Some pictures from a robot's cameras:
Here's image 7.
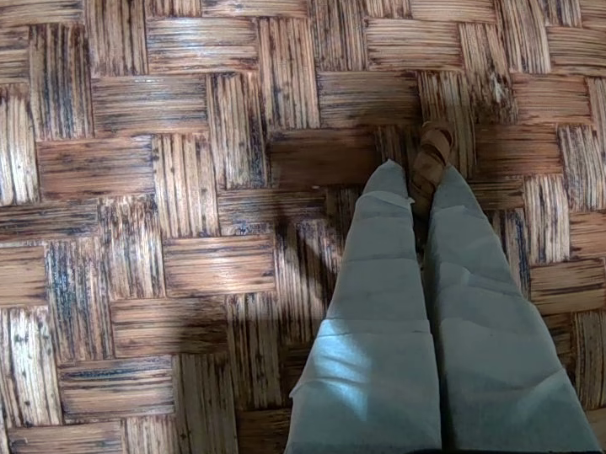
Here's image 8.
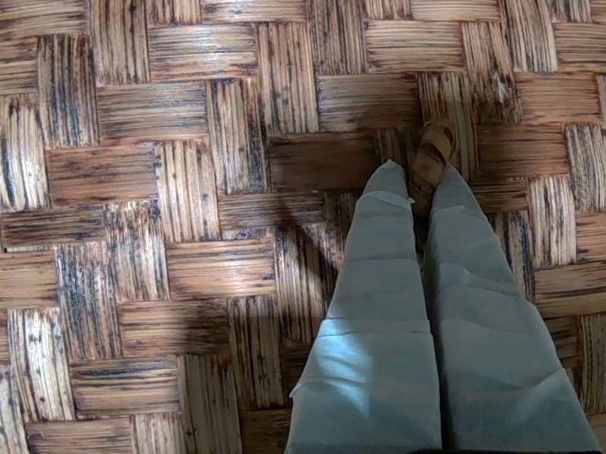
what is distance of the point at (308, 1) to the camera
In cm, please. 13.6
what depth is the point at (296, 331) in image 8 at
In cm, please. 13.7
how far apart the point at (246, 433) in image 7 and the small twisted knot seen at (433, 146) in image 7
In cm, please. 8.3
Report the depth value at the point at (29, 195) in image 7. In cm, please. 13.2
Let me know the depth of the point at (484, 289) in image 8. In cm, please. 9.7
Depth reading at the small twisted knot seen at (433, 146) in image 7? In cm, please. 13.2
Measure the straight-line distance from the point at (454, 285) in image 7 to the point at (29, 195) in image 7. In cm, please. 9.7
